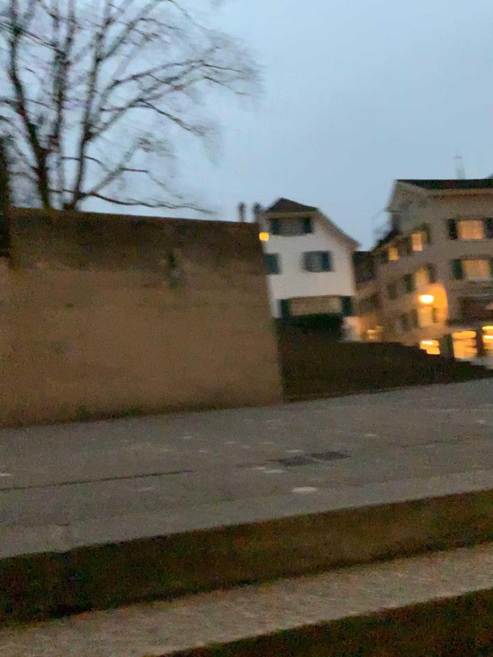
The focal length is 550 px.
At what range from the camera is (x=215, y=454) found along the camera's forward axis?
143 inches

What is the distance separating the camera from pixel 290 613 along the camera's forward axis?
1.34m

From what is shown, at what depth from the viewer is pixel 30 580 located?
1412mm

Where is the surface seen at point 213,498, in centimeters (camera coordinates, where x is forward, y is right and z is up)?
(193, -11, -62)

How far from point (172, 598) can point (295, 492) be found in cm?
56

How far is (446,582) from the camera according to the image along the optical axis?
4.70 feet

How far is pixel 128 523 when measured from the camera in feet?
5.17

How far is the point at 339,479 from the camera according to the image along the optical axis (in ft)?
6.84

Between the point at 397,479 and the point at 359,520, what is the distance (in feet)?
1.10

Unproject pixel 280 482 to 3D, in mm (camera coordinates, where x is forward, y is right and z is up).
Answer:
(2211, 139, -649)

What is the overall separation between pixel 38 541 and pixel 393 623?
3.13 ft

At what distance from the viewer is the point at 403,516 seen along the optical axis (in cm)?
173

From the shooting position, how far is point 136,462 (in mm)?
3463

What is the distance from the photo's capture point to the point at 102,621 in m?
1.32

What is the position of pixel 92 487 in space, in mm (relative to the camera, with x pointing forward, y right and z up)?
(2730, -761, -827)
